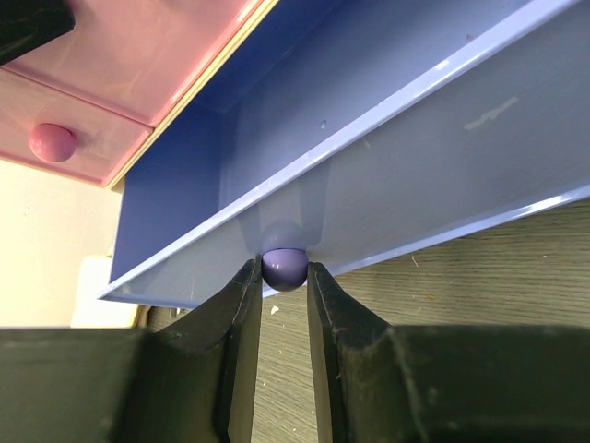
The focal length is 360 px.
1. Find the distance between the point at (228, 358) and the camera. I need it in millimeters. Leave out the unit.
70
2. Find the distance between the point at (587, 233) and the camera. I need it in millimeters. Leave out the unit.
165
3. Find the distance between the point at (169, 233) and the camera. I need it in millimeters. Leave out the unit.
220
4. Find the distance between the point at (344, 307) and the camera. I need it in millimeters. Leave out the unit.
93
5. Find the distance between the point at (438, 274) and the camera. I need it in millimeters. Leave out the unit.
216
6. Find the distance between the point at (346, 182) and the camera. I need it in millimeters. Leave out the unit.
84
